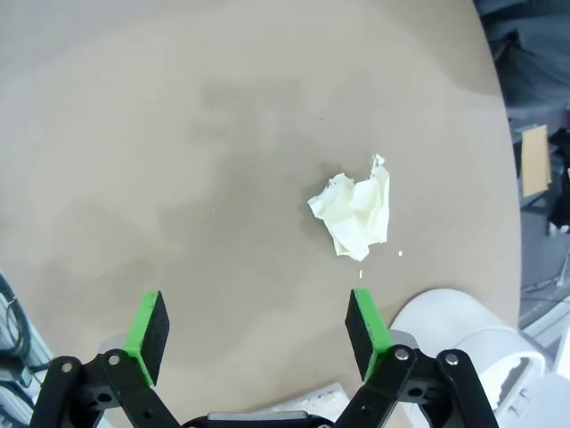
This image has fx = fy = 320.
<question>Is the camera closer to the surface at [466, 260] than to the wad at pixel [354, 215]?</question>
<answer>No.</answer>
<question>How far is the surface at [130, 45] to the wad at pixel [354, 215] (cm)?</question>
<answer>24.7 cm.</answer>
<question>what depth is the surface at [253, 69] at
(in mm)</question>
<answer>248 mm.</answer>
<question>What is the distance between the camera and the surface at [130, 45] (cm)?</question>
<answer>22.7 cm.</answer>
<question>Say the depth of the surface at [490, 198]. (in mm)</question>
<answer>313 mm.</answer>
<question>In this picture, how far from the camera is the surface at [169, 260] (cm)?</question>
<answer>28.3 cm.</answer>
